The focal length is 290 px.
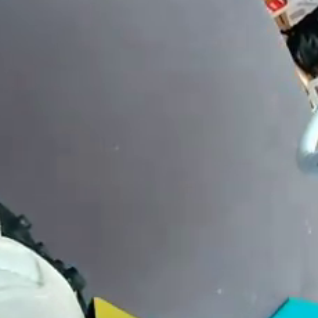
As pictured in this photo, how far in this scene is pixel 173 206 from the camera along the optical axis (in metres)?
0.33

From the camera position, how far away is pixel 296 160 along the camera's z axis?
0.49 m

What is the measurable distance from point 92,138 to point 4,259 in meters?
0.23

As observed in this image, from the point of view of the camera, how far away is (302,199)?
1.594ft

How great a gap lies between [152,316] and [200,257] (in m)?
0.09

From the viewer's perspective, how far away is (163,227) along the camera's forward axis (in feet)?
1.06

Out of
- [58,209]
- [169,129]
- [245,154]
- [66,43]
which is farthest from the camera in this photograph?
[245,154]

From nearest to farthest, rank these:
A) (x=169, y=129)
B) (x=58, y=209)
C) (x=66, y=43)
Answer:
(x=58, y=209) < (x=66, y=43) < (x=169, y=129)

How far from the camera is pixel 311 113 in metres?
0.55

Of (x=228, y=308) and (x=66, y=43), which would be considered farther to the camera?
(x=228, y=308)

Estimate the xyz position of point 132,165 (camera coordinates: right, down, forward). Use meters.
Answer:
(-0.029, 0.007, 0.311)

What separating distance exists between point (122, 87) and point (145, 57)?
0.188 feet

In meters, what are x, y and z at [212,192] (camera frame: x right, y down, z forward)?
(0.068, 0.041, 0.367)

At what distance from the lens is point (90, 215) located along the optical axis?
0.916ft

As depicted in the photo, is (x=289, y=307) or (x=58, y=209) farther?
(x=289, y=307)

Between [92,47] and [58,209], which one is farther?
[92,47]

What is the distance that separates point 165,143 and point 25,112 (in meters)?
0.16

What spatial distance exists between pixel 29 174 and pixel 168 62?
0.22 meters

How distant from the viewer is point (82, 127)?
0.29 metres

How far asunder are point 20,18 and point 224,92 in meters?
0.28

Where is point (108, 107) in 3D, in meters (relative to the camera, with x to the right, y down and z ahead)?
(-0.052, -0.056, 0.307)

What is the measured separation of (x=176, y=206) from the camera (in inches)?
13.16

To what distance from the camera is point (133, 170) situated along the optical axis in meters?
0.31
